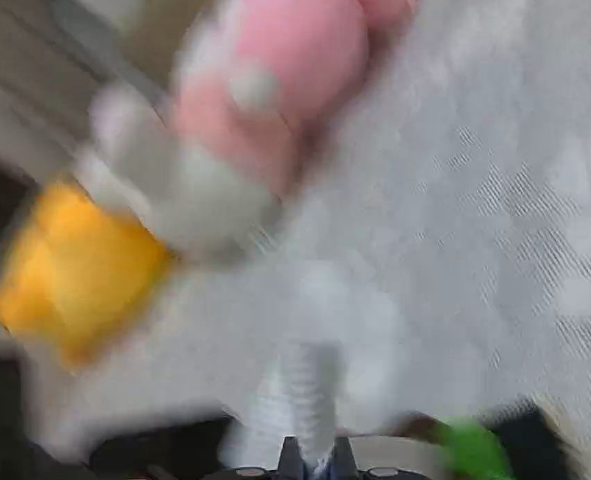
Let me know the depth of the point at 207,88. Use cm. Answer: I'd say 55.3 centimeters.
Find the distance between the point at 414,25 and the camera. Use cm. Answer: That's 64.6 centimeters.
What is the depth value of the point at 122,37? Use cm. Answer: Depth: 114.6 centimeters.
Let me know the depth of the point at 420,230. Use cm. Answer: About 38.0 centimeters.
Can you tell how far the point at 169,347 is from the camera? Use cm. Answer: Looks like 60.5 centimeters.
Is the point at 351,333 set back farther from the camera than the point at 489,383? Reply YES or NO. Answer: YES
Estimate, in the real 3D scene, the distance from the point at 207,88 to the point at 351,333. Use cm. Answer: Roughly 33.1 centimeters in a straight line.
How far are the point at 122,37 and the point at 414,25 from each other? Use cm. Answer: About 79.0 centimeters apart.
